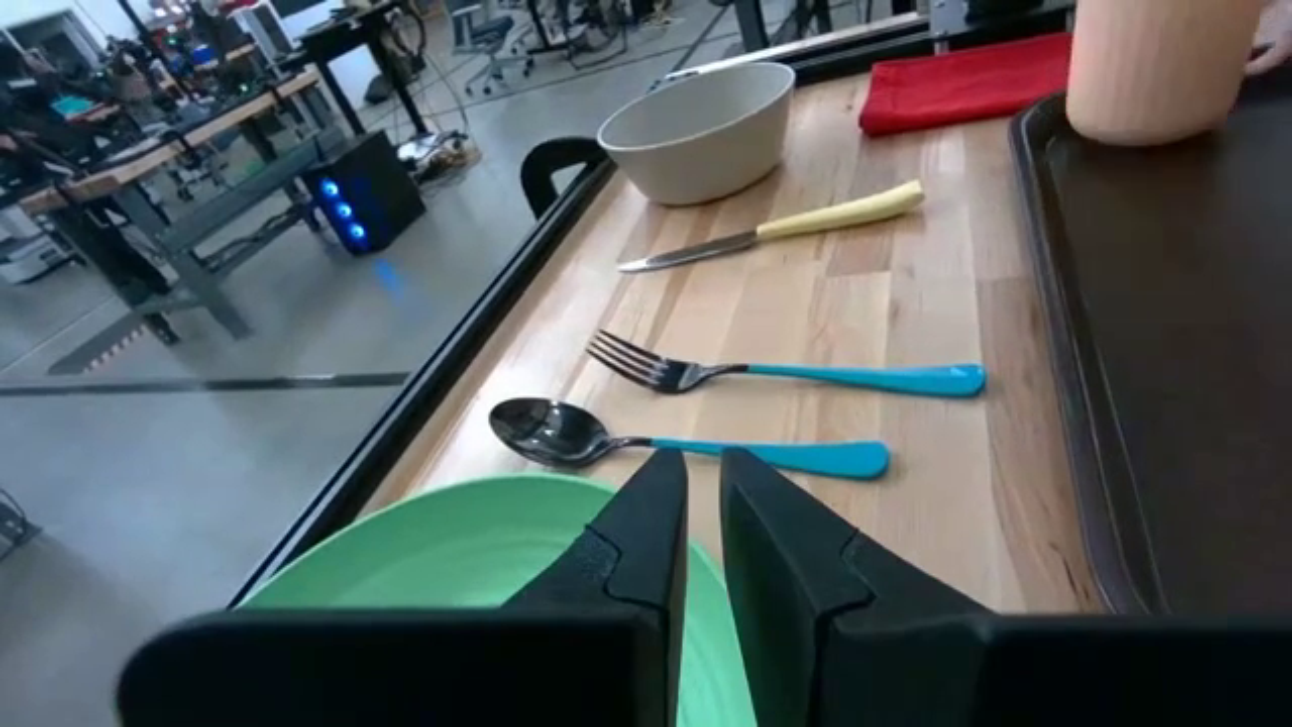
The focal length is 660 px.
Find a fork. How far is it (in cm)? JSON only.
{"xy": [671, 376], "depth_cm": 35.9}
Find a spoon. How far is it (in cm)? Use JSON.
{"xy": [546, 431], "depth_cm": 33.3}
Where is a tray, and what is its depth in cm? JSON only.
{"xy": [1159, 223], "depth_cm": 32.9}
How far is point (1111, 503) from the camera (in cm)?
21.0
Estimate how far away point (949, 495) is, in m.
0.25
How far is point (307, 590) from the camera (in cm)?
27.6
